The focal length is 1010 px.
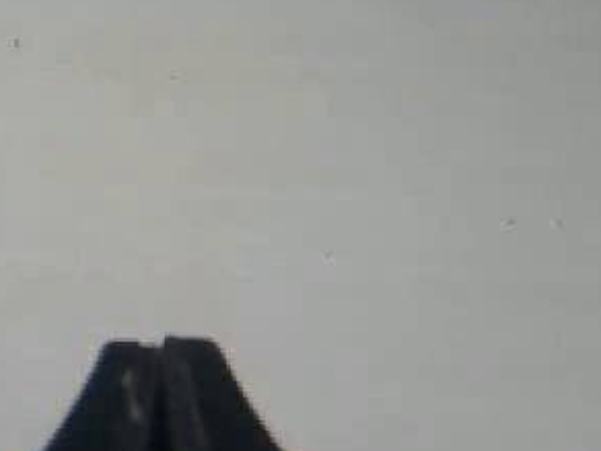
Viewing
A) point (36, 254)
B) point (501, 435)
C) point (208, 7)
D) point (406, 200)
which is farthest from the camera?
point (208, 7)

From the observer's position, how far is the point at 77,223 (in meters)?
0.406

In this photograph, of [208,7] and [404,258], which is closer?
[404,258]

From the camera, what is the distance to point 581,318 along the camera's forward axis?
39.9 cm

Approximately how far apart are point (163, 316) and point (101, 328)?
2.3 centimetres

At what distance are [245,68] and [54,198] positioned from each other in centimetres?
14.1

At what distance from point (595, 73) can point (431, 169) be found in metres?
0.136

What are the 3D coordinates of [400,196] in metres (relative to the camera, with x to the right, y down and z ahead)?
(0.042, -0.013, 0.444)

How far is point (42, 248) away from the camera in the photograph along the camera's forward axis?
0.393m

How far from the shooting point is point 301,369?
1.185ft

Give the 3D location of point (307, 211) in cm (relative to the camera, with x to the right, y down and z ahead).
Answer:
(0.3, -0.6, 43.0)

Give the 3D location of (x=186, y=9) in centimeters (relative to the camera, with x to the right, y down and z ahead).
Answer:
(-6.3, -12.1, 55.7)

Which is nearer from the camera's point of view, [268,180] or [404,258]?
[404,258]

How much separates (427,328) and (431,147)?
0.118 meters

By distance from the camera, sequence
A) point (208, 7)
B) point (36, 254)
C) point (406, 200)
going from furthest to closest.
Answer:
point (208, 7)
point (406, 200)
point (36, 254)

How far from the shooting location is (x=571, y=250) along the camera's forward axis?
0.429 metres

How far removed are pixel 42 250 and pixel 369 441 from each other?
14.5cm

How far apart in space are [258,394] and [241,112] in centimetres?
17.3

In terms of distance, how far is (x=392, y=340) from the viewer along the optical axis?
0.377 meters

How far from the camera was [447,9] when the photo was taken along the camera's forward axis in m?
0.585

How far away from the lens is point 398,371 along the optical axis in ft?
1.201

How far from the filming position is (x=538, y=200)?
45.2 centimetres
